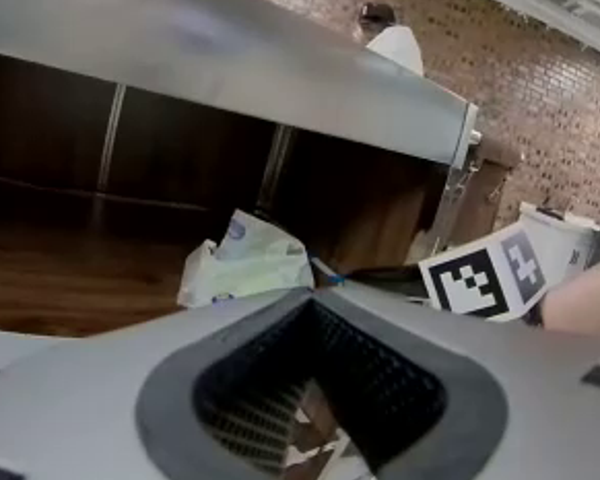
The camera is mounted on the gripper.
Q: How far into the scene is point <256, 1>, counting from the camera? [cm] No need to be exact. Say it as you would aloud.
A: fifteen centimetres
Q: What distance is there between point <551, 155> and point <256, 1>? [cm] No need to be exact. Say it as you would aloud.
A: three hundred twenty centimetres
Q: I want to know how far point <522, 178> is from the camera. [cm] No need to be exact. Say it as you would aloud.
A: two hundred thirty-nine centimetres
Q: Is point <491, 145> nearer than 20 centimetres to the camera or not? True or false?
A: false
